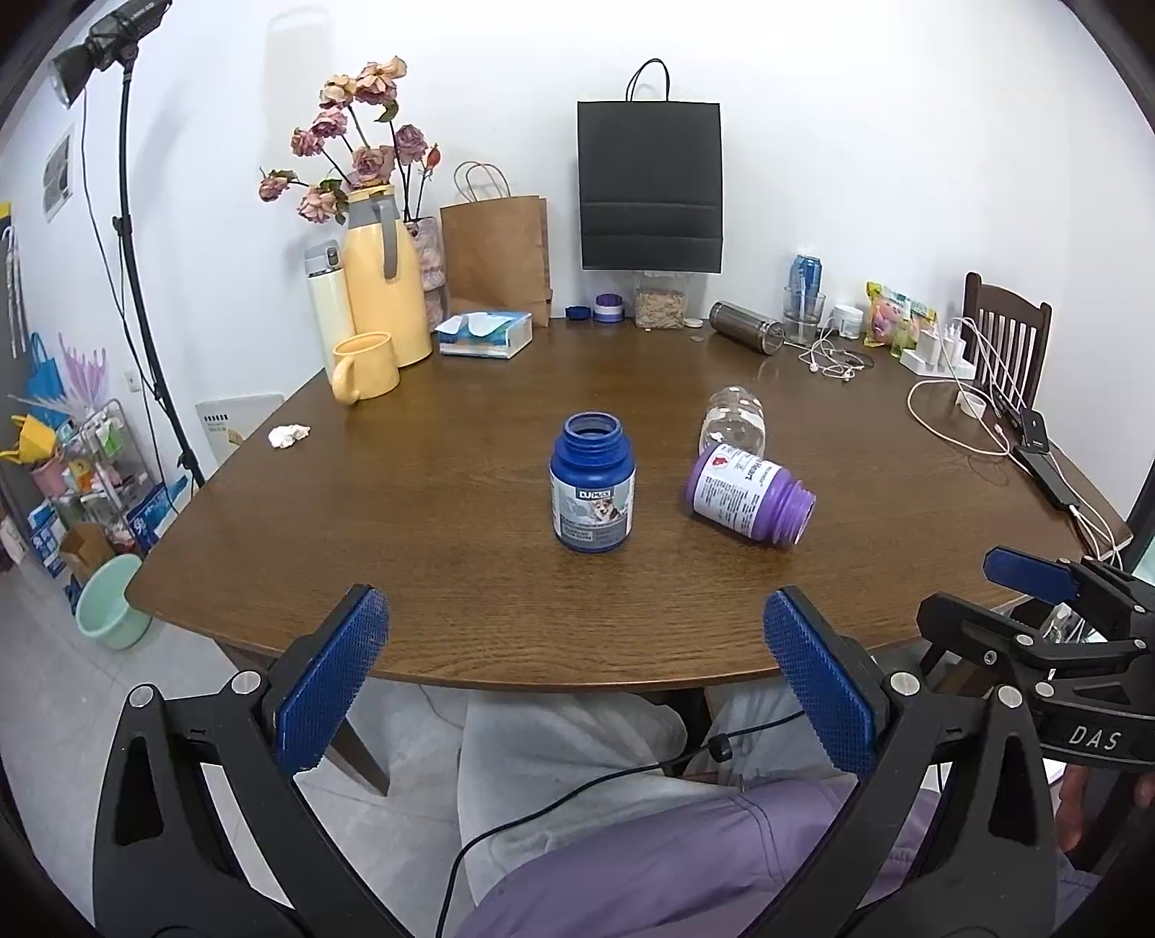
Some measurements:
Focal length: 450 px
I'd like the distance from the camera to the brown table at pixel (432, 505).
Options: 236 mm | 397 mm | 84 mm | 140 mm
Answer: 397 mm
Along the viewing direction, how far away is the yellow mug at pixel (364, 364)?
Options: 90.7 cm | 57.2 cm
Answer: 57.2 cm
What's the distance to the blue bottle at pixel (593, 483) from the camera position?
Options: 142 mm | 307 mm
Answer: 307 mm
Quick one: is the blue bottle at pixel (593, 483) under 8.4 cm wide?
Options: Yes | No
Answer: Yes
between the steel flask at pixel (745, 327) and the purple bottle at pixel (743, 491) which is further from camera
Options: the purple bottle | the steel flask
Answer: the steel flask
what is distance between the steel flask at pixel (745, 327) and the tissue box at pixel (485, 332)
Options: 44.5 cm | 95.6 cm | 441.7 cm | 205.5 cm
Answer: 44.5 cm
